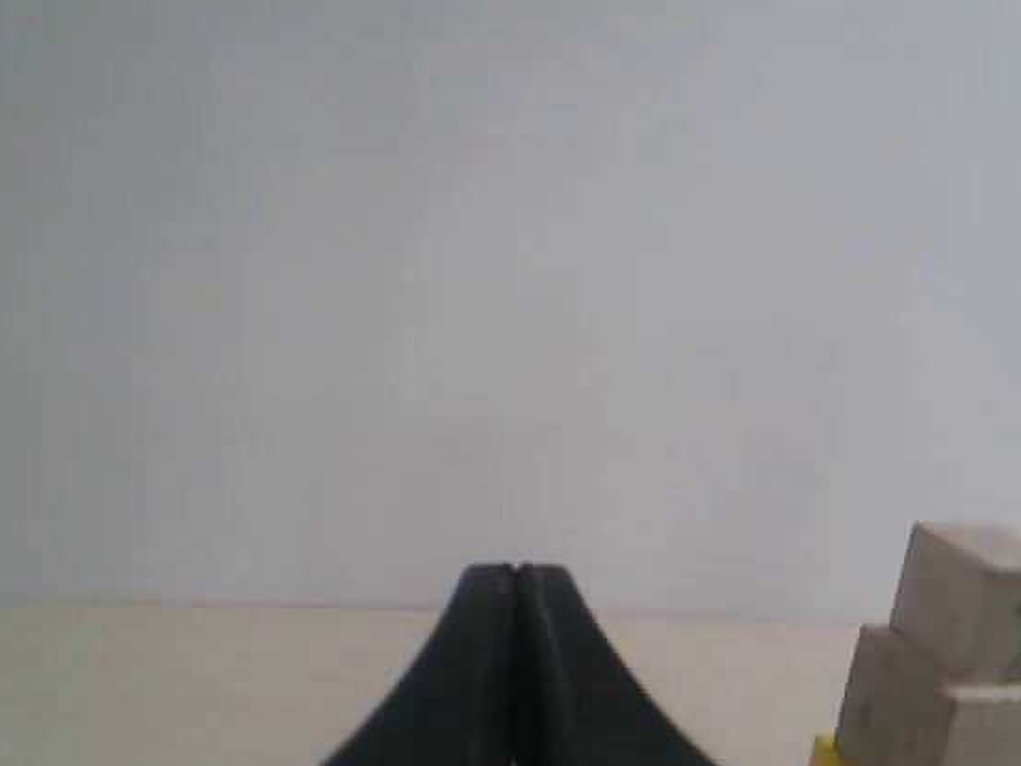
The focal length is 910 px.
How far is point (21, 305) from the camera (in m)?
0.61
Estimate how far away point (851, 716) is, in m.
0.34
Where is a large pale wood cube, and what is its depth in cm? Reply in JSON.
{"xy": [986, 601], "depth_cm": 29.9}
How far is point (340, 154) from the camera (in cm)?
63.3
